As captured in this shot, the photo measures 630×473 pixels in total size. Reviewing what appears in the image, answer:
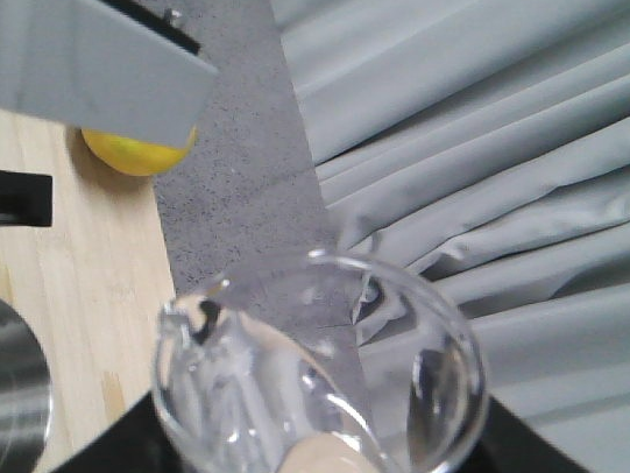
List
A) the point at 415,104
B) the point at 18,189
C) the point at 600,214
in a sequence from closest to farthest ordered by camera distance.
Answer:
the point at 18,189, the point at 600,214, the point at 415,104

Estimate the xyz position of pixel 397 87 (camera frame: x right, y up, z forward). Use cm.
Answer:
(9.9, 17.7, 68.2)

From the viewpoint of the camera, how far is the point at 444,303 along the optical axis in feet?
0.33

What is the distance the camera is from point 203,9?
1.949ft

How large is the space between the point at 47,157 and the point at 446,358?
288 mm

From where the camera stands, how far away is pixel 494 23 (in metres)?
0.63

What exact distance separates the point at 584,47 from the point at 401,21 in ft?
0.71

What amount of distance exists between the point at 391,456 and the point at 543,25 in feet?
1.98

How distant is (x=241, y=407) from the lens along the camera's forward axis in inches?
4.94

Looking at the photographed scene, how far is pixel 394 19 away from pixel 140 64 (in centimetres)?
67.6

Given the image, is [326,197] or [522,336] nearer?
[522,336]

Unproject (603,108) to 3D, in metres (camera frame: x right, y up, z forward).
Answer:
(0.286, 0.126, 0.567)

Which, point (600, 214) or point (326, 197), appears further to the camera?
point (326, 197)

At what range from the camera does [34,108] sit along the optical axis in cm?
8.9

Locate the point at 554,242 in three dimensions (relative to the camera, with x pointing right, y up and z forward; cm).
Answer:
(24.4, -0.7, 58.0)

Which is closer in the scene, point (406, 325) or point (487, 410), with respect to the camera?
point (487, 410)

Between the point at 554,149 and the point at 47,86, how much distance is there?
58.9 cm

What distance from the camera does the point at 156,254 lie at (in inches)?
14.64

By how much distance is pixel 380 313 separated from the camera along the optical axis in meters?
0.12

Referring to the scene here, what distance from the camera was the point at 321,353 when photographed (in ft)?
0.48

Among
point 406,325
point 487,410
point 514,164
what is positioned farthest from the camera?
point 514,164

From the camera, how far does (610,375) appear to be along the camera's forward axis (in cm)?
58.5

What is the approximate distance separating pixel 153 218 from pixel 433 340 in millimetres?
310
